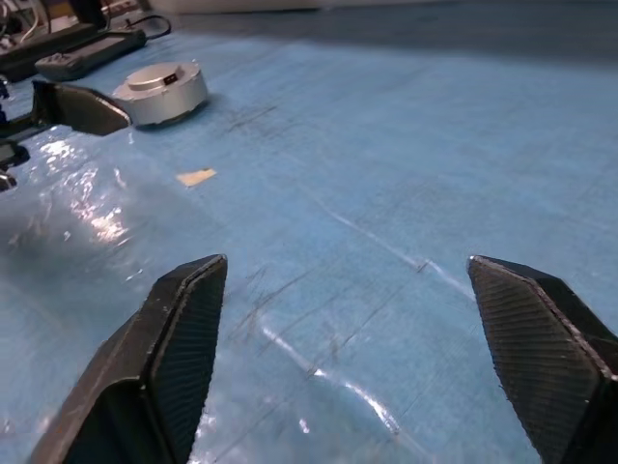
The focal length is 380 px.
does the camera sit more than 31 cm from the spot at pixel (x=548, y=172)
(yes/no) No.
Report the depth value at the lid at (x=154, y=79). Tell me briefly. It's 36.8 cm away.
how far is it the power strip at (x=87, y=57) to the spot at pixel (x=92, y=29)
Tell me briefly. It comes to 11.8 cm.
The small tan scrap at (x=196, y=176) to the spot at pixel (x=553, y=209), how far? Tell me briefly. I get 23.3 cm.
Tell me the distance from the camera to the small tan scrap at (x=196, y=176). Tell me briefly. Around 29.0 cm.
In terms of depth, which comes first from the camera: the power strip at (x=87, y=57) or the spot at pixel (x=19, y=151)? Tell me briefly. It looks like the spot at pixel (x=19, y=151) is nearer.
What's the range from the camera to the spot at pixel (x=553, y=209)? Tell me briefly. It's about 18.6 cm away.
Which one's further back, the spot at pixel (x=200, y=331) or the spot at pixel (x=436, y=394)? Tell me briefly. The spot at pixel (x=436, y=394) is farther.
